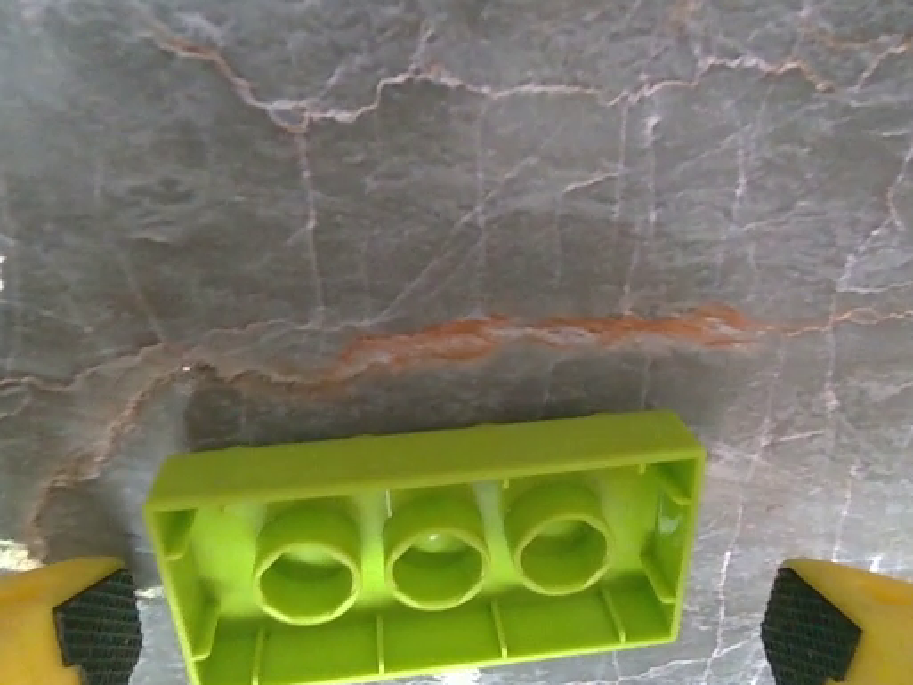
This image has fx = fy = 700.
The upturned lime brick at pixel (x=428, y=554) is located 0.007 m from the end effector's fingertips.
